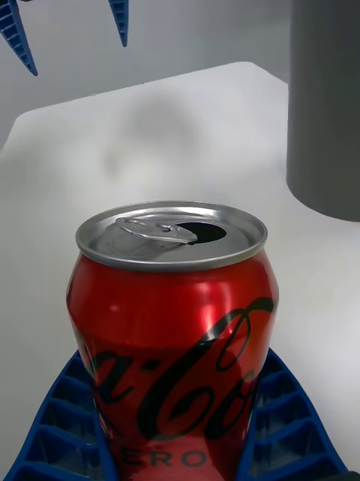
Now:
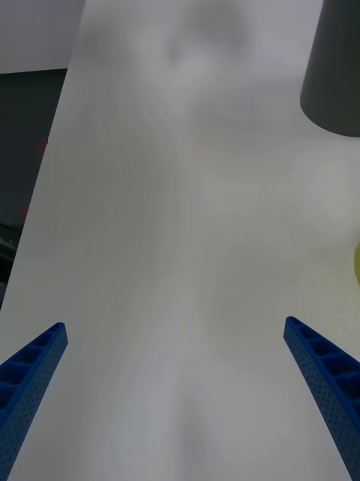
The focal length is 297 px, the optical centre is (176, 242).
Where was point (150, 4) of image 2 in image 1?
[81, 122]
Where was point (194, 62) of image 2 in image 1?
[141, 169]
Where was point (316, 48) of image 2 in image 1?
[297, 124]
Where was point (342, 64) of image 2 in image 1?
[349, 135]
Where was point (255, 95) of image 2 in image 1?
[228, 193]
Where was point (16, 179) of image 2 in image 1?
out of view
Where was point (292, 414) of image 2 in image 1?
out of view
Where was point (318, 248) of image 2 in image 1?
out of view
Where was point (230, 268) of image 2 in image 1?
out of view
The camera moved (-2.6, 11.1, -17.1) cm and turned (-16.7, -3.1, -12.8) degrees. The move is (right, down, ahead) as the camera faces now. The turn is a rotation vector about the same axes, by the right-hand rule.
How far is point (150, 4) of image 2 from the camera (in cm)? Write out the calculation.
Match in image 1: (81, 122)
Lens distortion: too large to triangulate
Depth by eye ≈ 70.2 cm
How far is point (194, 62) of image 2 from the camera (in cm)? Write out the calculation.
Match in image 1: (141, 169)
Lens distortion: small
Corrected for the turn = (141, 169) rotated by (16.7, 3.1, 12.8) degrees = (183, 63)
Parallax in x = 183 − 194 = -11 px
Pixels from centre = 183 − 176 = 7 px
Depth = (focal length × move right − pixels from centre × move ahead) ÷ parallax = (297 × (-2.6) − 7 × (-17.1)) ÷ (-11) = (-772.2 − (-119.7)) ÷ (-11) = -652.5 ÷ (-11) = 59.3 cm
